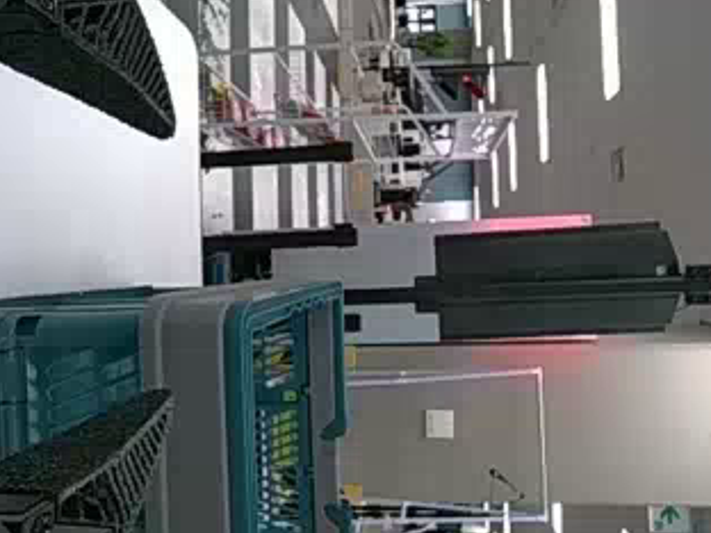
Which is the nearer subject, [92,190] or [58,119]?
[58,119]

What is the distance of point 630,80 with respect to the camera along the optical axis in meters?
3.70

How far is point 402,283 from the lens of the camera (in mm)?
2332

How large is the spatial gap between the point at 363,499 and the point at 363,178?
4.62 meters

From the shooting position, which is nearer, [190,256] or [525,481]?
[190,256]

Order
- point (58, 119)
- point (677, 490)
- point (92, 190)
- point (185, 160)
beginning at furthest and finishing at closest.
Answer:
point (677, 490)
point (185, 160)
point (92, 190)
point (58, 119)

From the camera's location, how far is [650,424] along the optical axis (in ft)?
6.91

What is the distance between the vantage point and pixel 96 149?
1.724 feet

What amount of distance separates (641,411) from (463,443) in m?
0.79

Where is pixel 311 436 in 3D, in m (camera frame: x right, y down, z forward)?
(-0.050, 0.194, 0.566)

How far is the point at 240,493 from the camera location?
0.28 metres

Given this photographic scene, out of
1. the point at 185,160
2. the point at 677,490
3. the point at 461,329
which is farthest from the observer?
the point at 677,490

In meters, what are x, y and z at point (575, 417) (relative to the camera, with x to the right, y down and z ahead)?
(0.980, 0.675, 2.161)

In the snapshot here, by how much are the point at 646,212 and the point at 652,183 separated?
0.711 feet

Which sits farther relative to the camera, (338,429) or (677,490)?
(677,490)

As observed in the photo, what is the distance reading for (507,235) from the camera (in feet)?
5.20

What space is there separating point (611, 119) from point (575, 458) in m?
3.01

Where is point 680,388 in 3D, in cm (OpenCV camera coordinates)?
(141.3, 53.1, 208.8)

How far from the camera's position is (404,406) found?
228.1 centimetres

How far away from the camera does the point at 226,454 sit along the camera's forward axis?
0.27 metres

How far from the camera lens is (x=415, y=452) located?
2.27 meters

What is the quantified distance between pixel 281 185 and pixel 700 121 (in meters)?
2.93

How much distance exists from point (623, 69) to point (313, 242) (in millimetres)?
3377
